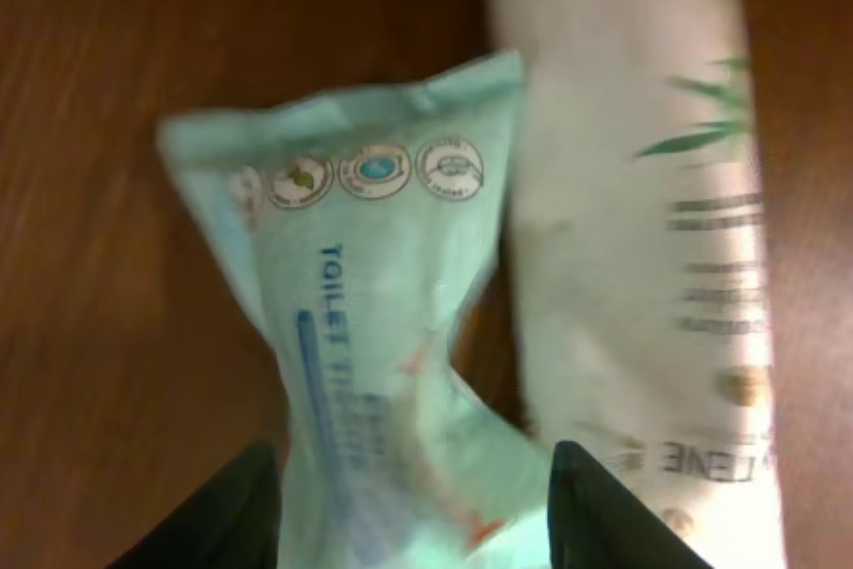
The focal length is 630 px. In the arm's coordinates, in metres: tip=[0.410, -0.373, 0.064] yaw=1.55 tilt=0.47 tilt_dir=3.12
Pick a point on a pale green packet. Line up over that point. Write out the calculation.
Pale green packet: pixel (345, 184)
Going straight down, the gripper lands at: (410, 419)
Offset right in the picture ≈ -0.014 m
Offset up in the picture ≈ 0.048 m
Picture right, in the arm's axes = (cos(yaw), sin(yaw)) = (cos(1.55), sin(1.55)) = (0.021, 1.000)
Picture up, in the arm's axes = (-sin(yaw), cos(yaw)) = (-1.000, 0.021)
Move = offset right · picture right + offset up · picture up = -0.014 · (0.021, 1.000) + 0.048 · (-1.000, 0.021) = (-0.048, -0.013) m
Target = tip + move = (0.410, -0.373) + (-0.048, -0.013) = (0.362, -0.386) m
Distance to move = √((-0.048)² + (-0.013)²) = 0.050 m
Lined up already (within 0.02 m)? 0.050 ≥ 0.02, so no
